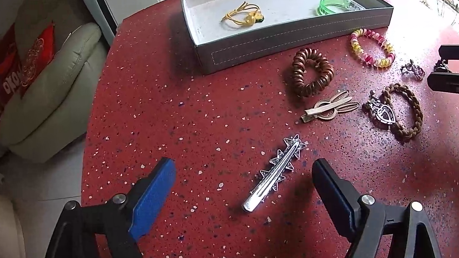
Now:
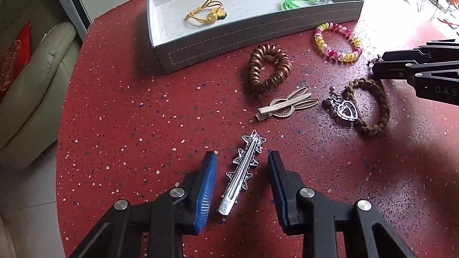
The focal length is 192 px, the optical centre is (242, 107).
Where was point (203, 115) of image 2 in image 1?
[248, 116]
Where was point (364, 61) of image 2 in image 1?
[397, 67]
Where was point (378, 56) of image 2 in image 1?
[410, 61]
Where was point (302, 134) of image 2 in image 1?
[345, 136]
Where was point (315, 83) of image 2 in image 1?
[354, 87]
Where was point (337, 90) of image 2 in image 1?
[375, 94]
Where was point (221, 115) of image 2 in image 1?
[267, 116]
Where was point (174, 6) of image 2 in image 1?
[208, 8]
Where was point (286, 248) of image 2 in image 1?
[329, 249]
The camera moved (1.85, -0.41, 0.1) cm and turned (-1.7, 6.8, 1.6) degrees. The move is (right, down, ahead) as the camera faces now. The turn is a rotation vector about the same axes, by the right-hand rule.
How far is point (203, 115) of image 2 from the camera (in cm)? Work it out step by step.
In image 1: (248, 116)
Lens distortion: small
Corrected for the turn = (248, 116) rotated by (1.7, -6.8, -1.6) degrees = (225, 110)
Disparity in x = 225 - 203 = 22 px
Pixels from centre = 225 - 242 = -17 px
Depth = (focal length * move right - pixels from centre * move ahead) / disparity = (192 * 1.85 - (-17) * 0.1) / 22 = (355.2 - (-1.7)) / 22 = 356.9 / 22 = 16.2 cm
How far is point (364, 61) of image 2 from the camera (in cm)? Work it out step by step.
In image 1: (397, 67)
Lens distortion: too large to triangulate
Depth ~ 18.3 cm
